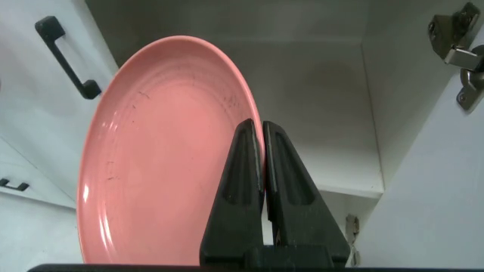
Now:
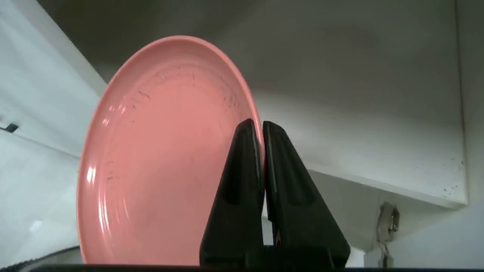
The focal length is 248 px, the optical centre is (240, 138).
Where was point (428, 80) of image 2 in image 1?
[355, 125]
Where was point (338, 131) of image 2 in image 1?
[306, 159]
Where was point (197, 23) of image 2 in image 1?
hidden
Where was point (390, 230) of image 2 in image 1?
[355, 233]
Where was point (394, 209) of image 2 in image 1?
[355, 218]
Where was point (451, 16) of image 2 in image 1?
[363, 86]
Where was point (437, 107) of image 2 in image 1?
[362, 141]
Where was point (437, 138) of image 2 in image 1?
[364, 158]
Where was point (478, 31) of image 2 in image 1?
[374, 96]
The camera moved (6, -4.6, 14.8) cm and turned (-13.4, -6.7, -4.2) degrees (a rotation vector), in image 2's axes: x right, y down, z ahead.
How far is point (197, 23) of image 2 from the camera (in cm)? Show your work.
Same point in image 1: hidden, so can't triangulate
Depth ≈ 43.6 cm
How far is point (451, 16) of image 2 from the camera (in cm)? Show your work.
Same point in image 1: (363, 86)
Lens distortion: small
With the camera's turn undone = (363, 86) rotated by (13.4, 6.7, 4.2) degrees = (420, 27)
Shift in x = 420 - 451 = -31 px
Pixels from centre = 420 - 240 = 180 px
Depth = (focal length · move right - pixels from centre · move ahead) / shift = (248 · 6 - 180 · 14.8) / (-31) = (1488 - 2664) / (-31) = -1176 / (-31) = 37.9 cm
